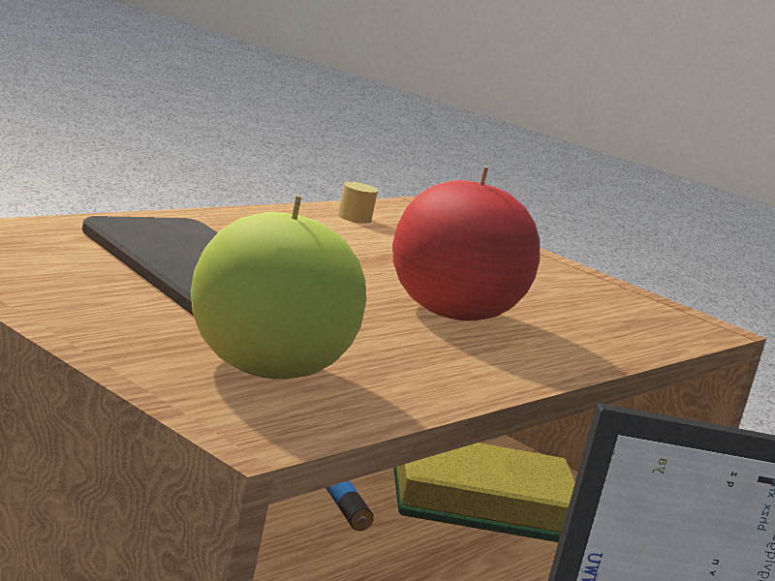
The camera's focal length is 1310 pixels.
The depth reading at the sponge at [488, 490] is 77 cm.
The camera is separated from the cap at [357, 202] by 87 cm.
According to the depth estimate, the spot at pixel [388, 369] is 62 cm from the camera.
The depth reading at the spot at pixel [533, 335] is 72 cm.
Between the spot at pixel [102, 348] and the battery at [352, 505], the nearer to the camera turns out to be the spot at pixel [102, 348].
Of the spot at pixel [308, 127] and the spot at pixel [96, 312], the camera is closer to the spot at pixel [96, 312].
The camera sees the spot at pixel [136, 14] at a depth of 496 cm.
